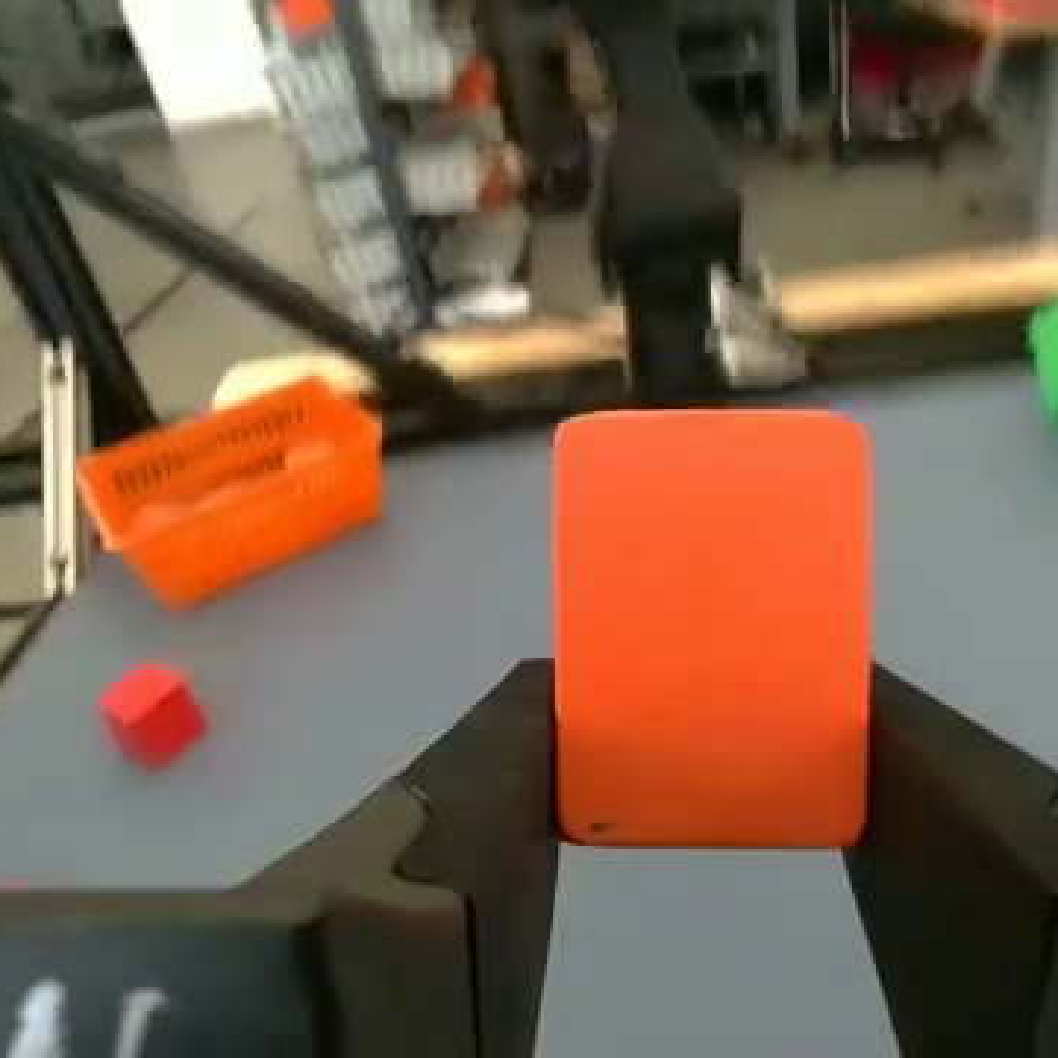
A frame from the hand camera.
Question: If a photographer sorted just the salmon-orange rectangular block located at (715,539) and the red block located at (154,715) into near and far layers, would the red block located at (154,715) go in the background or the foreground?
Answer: the background

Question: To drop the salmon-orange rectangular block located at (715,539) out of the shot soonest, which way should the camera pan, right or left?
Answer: left

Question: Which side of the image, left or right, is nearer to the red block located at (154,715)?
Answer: left

